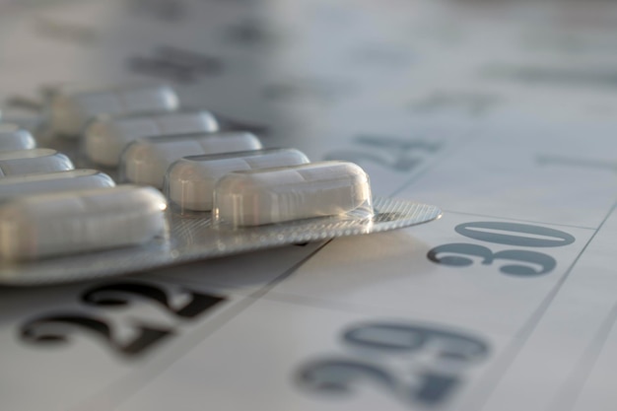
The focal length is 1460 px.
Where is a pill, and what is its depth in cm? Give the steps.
Position in the image: (292, 193)
Opposite edges: (213, 199), (369, 187)
Apparent size = √((369 − 213)² + (199 − 187)²) = 156 px
Actual size ≈ 2.0 cm
Depth = focal length × actual size / apparent size = 1460 × 2.0 / 156 = 18.7 cm
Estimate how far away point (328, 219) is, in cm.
18.9
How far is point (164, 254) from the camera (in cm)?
17.4
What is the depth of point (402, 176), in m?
0.230
